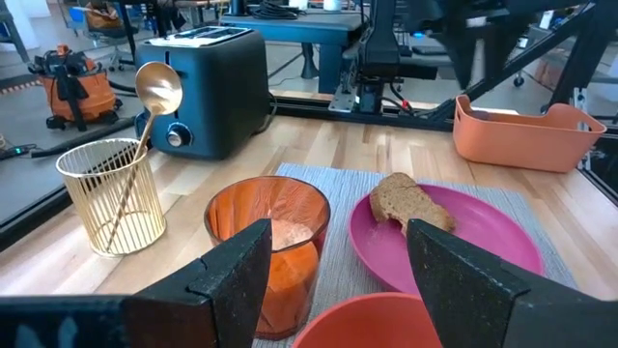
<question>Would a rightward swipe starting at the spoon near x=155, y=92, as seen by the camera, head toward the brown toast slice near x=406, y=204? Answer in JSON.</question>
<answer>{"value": "yes"}</answer>
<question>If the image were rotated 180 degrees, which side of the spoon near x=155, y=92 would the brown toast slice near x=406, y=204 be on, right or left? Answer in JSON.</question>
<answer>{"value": "left"}</answer>
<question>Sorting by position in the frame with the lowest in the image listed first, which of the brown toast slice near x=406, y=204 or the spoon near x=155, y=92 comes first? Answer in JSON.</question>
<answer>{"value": "the brown toast slice"}</answer>
